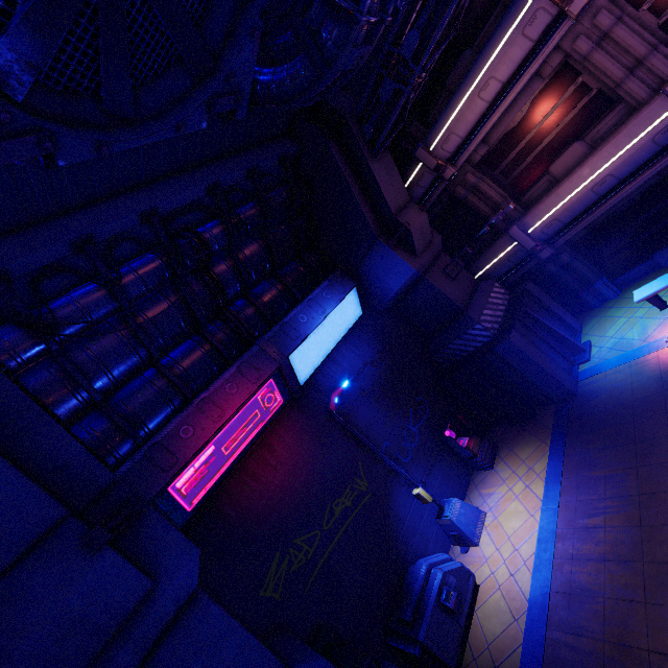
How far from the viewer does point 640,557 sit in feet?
20.7

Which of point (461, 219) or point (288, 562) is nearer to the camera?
point (288, 562)

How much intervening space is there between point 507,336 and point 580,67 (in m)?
8.27

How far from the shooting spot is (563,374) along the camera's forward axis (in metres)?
11.0

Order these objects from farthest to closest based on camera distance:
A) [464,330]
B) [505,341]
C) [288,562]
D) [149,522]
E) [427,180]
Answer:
1. [427,180]
2. [464,330]
3. [505,341]
4. [288,562]
5. [149,522]

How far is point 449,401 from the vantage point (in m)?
13.6

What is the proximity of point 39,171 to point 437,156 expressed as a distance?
460 inches

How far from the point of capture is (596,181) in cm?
1038

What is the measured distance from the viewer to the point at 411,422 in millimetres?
12398

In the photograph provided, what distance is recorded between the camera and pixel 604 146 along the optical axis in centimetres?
1000

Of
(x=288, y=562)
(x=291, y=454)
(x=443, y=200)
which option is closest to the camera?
(x=288, y=562)

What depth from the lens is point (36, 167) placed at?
5.55 metres

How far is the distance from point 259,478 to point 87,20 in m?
9.60

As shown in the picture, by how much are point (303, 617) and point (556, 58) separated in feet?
55.7

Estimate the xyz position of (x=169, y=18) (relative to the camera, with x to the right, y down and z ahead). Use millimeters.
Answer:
(-2273, -4365, 4617)

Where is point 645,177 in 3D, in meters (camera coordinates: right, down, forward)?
(9.35, -4.68, 10.02)

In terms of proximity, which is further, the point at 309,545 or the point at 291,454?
the point at 291,454

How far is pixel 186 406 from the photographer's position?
8555 mm

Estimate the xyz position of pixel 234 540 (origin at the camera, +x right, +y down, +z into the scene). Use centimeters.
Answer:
(-253, 522, 846)

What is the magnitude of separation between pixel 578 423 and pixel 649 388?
1949 mm

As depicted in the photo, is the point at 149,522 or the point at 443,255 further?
the point at 443,255

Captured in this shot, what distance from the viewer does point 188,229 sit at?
29.2 ft

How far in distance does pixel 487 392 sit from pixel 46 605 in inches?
503
